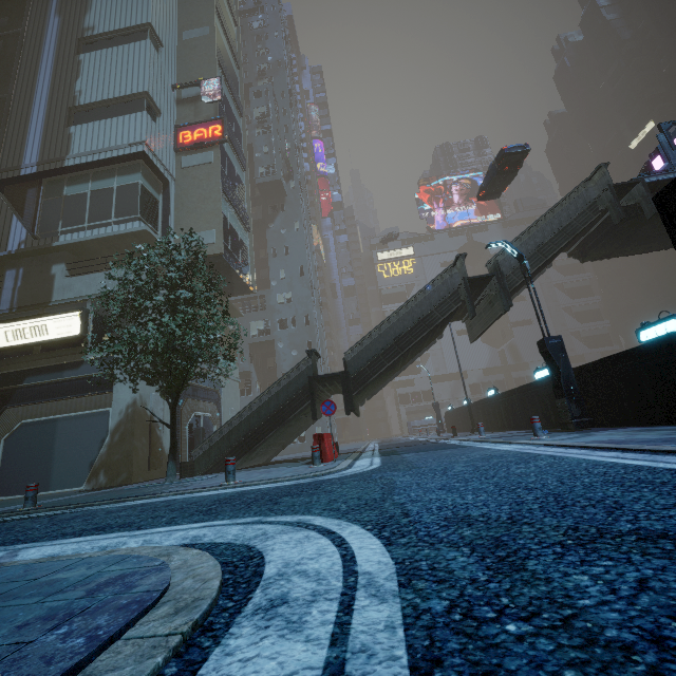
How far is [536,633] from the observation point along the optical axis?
1.07 meters

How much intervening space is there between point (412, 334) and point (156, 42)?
2663 cm

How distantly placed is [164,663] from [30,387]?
20036 millimetres

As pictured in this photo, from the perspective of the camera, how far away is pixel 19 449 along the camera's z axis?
14953 mm

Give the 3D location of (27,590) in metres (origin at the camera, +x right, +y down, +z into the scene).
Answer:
(-1.83, 1.49, 1.99)

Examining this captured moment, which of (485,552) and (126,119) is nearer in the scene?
(485,552)

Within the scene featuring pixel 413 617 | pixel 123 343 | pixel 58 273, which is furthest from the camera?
pixel 58 273

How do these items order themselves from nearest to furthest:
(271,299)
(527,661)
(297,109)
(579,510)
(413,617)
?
(527,661) < (413,617) < (579,510) < (271,299) < (297,109)

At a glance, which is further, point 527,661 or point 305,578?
point 305,578

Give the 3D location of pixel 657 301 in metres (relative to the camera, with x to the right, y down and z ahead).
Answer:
(65.58, -7.48, 69.38)

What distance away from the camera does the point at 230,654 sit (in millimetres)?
1222

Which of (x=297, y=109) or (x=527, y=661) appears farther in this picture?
(x=297, y=109)

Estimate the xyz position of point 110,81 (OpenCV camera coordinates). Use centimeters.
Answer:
(-1392, -1567, 2067)

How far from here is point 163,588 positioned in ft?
5.70

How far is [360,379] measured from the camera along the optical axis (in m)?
13.5

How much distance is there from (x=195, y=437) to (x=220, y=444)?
5837 mm

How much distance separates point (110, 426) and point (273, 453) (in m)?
7.31

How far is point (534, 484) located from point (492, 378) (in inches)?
3137

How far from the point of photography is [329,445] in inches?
448

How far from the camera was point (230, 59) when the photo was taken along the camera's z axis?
30188mm

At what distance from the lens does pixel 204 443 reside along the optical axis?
1339 cm

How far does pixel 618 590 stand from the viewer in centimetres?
125

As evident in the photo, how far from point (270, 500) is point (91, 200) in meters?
21.8
